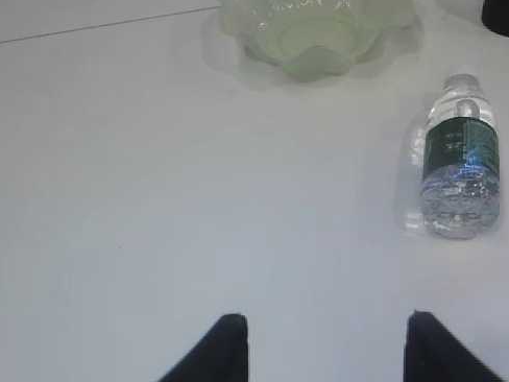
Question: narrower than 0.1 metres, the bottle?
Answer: yes

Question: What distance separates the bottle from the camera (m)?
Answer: Depth: 0.386 metres.

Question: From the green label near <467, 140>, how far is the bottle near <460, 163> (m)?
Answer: Around 0.025 metres, point to point.

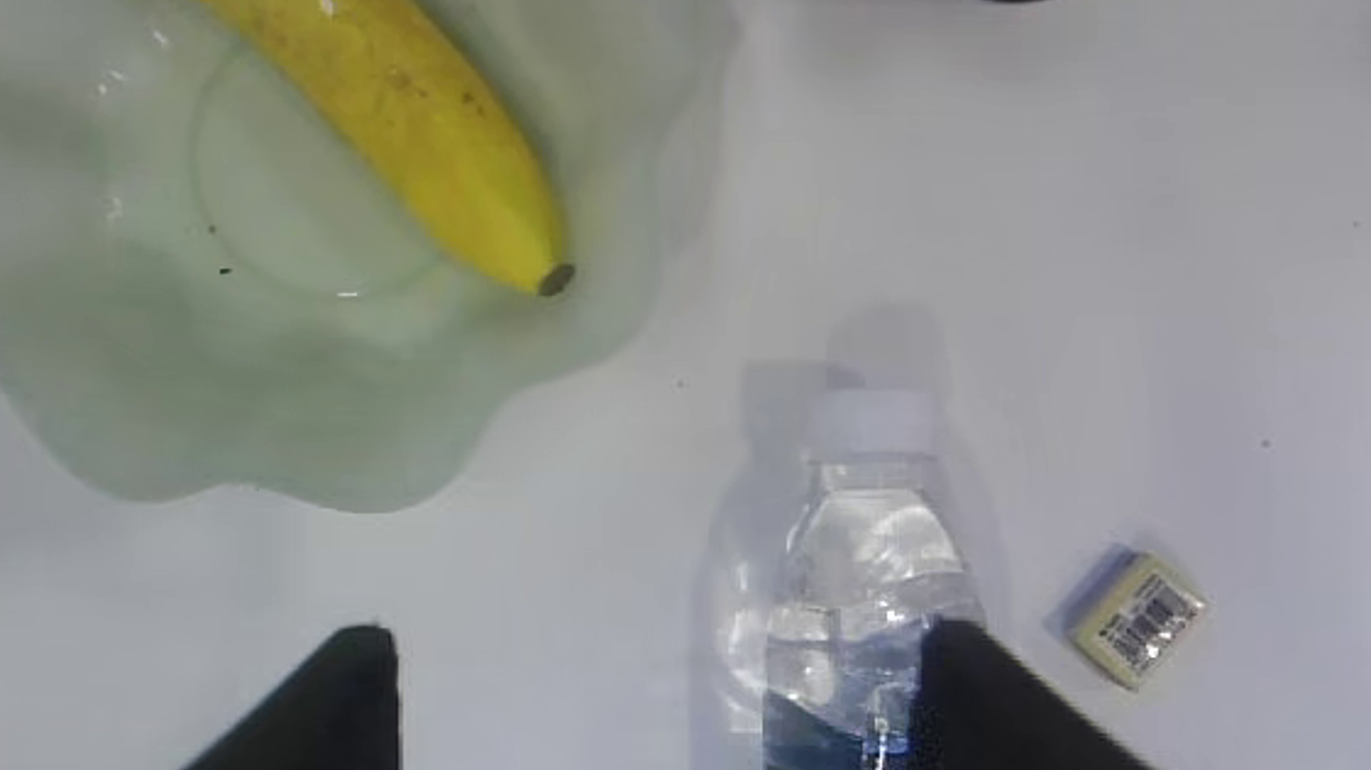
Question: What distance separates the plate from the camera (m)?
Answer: Depth: 0.358 metres.

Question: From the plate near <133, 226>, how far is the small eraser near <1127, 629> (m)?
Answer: Around 0.305 metres, point to point.

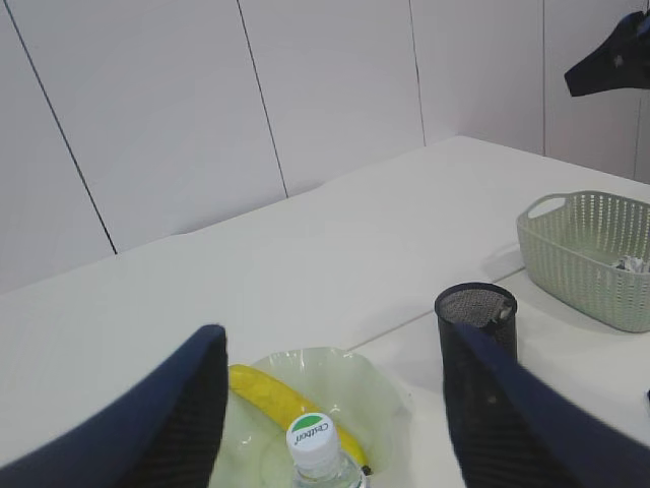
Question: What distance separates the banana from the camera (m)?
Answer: Depth: 0.528 metres.

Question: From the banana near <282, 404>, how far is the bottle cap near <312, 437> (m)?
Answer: Around 0.223 metres, point to point.

